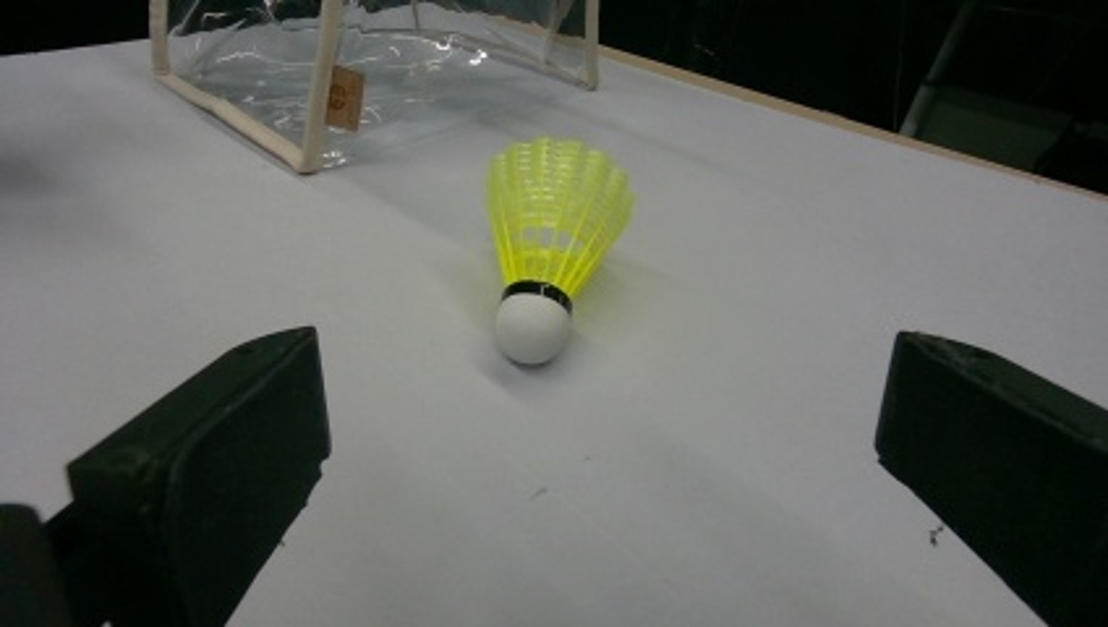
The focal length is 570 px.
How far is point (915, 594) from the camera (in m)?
0.15
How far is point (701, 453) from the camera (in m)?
0.18
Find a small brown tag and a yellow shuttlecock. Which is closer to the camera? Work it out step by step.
Small brown tag: pixel (348, 82), depth ≈ 30.1 cm
Yellow shuttlecock: pixel (560, 194), depth ≈ 21.2 cm
Depths: 21.2 < 30.1
Answer: yellow shuttlecock
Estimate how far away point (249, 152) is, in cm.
32.6
